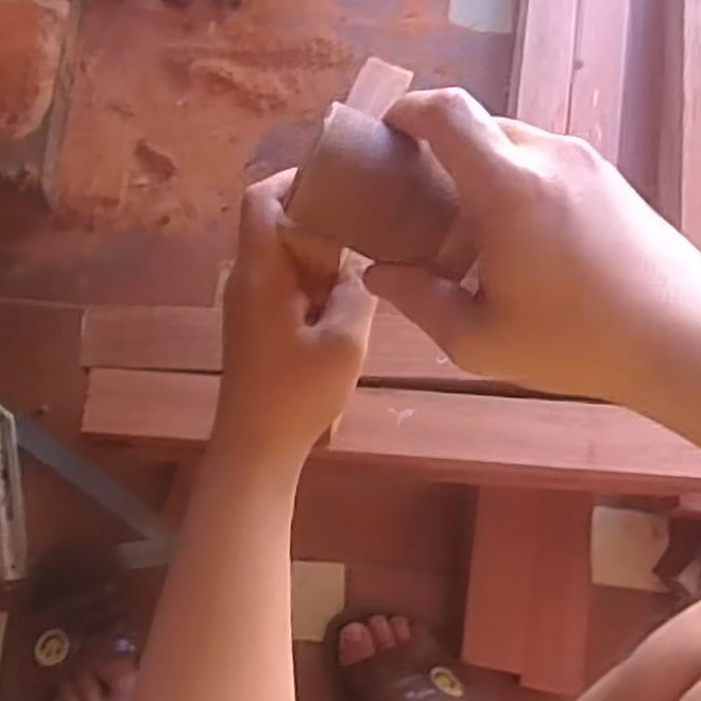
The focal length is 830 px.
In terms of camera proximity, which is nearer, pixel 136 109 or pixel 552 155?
pixel 552 155

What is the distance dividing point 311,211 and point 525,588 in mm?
519

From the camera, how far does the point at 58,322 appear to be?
801mm

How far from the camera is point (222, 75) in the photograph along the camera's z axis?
2.995 ft

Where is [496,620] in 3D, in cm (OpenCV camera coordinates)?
(12.4, 23.6, 73.5)

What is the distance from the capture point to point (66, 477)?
77.2 centimetres

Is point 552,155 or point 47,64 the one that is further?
point 47,64

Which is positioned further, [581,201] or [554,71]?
[554,71]

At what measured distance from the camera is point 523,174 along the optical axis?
29.4cm

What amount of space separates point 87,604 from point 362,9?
2.379 feet

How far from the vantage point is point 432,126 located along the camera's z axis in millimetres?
310

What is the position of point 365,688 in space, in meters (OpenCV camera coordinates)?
(0.012, 0.296, 0.723)

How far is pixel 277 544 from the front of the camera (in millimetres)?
378

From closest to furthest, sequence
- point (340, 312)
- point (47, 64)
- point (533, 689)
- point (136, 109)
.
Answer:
1. point (340, 312)
2. point (533, 689)
3. point (47, 64)
4. point (136, 109)

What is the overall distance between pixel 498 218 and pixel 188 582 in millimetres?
203

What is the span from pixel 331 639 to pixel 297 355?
464 millimetres

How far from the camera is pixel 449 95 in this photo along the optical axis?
0.309m

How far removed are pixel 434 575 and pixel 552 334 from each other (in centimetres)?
52.6

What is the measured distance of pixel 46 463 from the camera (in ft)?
2.533

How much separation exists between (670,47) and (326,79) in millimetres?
382

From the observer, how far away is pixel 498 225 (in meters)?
0.298

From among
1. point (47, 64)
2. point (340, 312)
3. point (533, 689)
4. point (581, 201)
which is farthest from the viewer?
point (47, 64)

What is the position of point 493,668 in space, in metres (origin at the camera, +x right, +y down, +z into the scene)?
(0.120, 0.273, 0.722)
